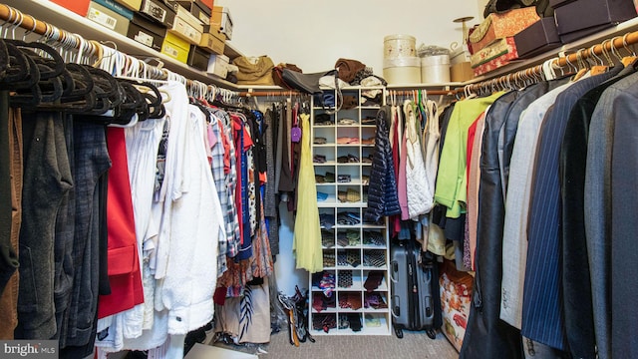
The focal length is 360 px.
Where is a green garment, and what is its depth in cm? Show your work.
Pixel: (308, 209)
Edge pixels: (304, 114), (310, 271)
Size in the image = √((310 - 304)² + (271 - 114)²) = 157 px
Actual size ≈ 107.2 cm
Distance = focal length × actual size / size in the image = 360 × 107.2 / 157 = 245.8 cm
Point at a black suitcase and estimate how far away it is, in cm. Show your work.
Pixel: (414, 289)
Edge pixels: (408, 240), (430, 337)
Size in the image = √((430 - 408)² + (337 - 240)²) = 99 px
Actual size ≈ 71.2 cm
Distance = focal length × actual size / size in the image = 360 × 71.2 / 99 = 258.9 cm
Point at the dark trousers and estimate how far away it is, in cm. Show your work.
Pixel: (41, 221)
Edge pixels: (33, 337), (45, 112)
Size in the image = √((45 - 33)² + (337 - 112)²) = 225 px
Actual size ≈ 63.2 cm
Distance = focal length × actual size / size in the image = 360 × 63.2 / 225 = 101.1 cm
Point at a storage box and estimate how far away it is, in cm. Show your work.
Pixel: (455, 301)
Edge pixels: (452, 261), (458, 350)
Size in the image = √((458 - 452)² + (350 - 261)²) = 89 px
Actual size ≈ 60.0 cm
Distance = focal length × actual size / size in the image = 360 × 60.0 / 89 = 242.7 cm
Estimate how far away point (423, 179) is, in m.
2.287
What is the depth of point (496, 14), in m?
1.963
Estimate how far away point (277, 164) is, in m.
2.445
